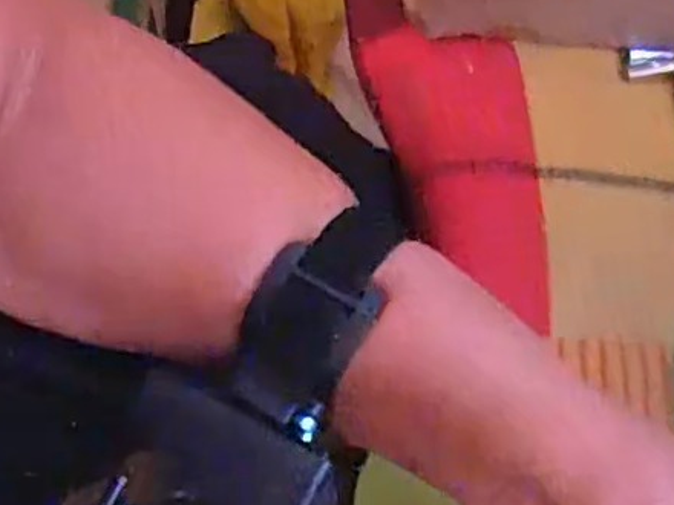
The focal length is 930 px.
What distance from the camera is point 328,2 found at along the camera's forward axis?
720 millimetres

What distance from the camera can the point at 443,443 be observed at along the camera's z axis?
0.927 feet

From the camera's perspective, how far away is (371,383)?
285mm

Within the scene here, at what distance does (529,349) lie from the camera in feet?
0.92

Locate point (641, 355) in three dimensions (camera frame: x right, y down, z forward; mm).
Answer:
(131, 44, 403)

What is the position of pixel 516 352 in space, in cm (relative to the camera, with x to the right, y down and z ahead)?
(5.4, 2.9, 27.9)

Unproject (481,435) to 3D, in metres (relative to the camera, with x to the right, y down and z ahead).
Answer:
(0.042, 0.052, 0.274)

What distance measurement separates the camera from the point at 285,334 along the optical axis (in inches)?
11.56

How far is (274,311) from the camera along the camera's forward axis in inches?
11.48

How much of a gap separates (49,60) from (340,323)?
0.419 ft

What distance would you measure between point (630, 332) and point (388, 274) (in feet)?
0.55

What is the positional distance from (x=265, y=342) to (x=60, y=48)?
0.387ft

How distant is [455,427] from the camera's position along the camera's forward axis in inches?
10.91

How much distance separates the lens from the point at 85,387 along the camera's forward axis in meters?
0.32

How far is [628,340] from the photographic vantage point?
0.41m
